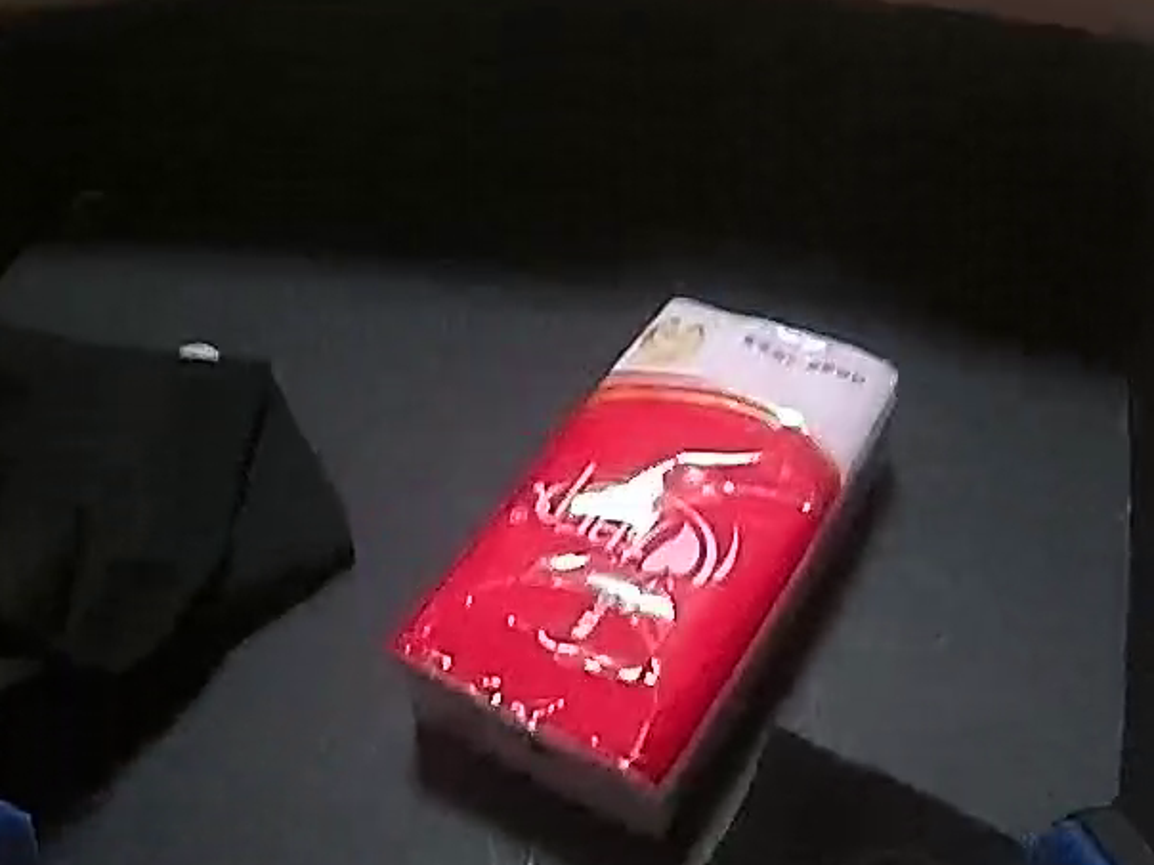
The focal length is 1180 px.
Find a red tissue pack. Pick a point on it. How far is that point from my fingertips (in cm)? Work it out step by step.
Where the fingertips would meet: pixel (525, 811), depth ~ 12.9 cm
Red tissue pack: pixel (589, 634), depth ~ 18.6 cm
Forward = object depth - fingertip depth = 18.6 - 12.9 = 5.7 cm
Right of the fingertips ~ 1.1 cm
Down from the fingertips ~ -1.3 cm
Total distance = sqrt(forward**2 + right**2 + down**2) = sqrt(5.7**2 + 1.1**2 + (-1.3)**2) = 5.9 cm
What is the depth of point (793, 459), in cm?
19.9
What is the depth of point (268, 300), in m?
0.291
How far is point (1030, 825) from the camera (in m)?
0.175
